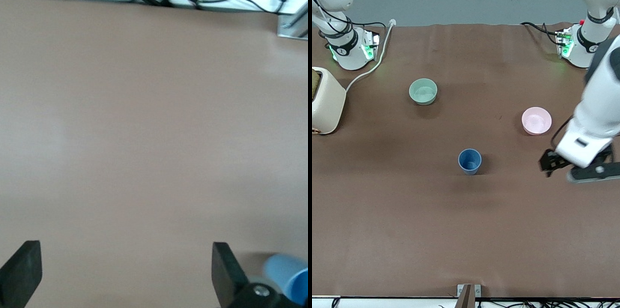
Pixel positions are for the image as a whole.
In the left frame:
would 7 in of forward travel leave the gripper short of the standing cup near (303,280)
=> Yep
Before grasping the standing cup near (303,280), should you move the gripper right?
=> Yep
